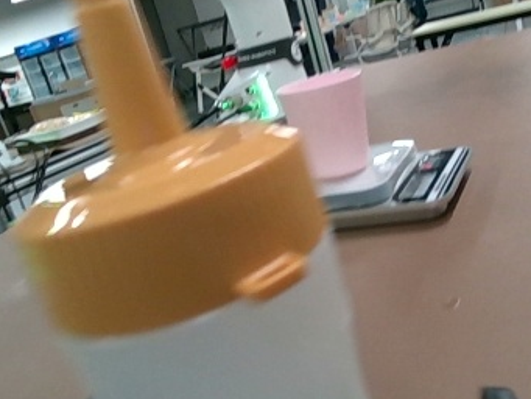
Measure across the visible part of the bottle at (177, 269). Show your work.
True size ≈ 4.4 cm
Edge pixels: (48, 313), (324, 220)
Apparent size = √((324 - 48)² + (313 - 220)²) = 291 px
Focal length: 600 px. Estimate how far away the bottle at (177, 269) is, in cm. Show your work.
Distance = focal length × true size / apparent size = 600 × 4.4 / 291 = 9.1 cm
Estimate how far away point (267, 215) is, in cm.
8.6
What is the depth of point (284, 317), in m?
0.090
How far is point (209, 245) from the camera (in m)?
0.084
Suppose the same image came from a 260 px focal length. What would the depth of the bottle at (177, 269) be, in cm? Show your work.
Distance = focal length × true size / apparent size = 260 × 4.4 / 291 = 3.9 cm
